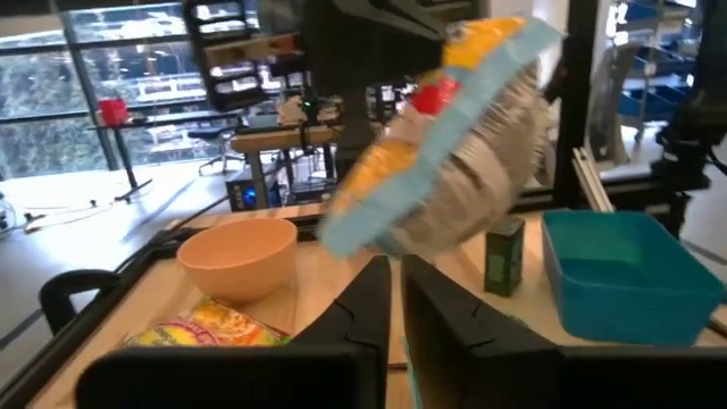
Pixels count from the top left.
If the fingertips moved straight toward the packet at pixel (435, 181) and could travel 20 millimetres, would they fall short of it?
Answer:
Yes.
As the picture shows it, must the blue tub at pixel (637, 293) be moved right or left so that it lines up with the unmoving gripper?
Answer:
left
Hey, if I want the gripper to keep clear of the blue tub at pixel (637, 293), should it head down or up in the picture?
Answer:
up
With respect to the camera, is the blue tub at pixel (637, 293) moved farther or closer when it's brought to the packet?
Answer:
closer
